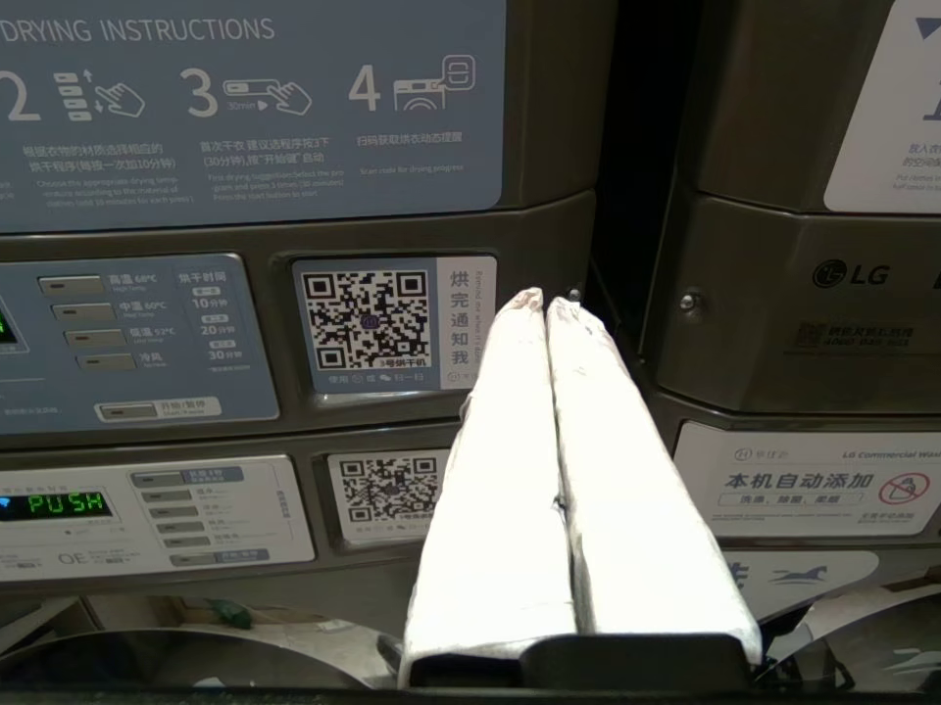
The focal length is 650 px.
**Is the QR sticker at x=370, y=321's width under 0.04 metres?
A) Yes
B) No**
B

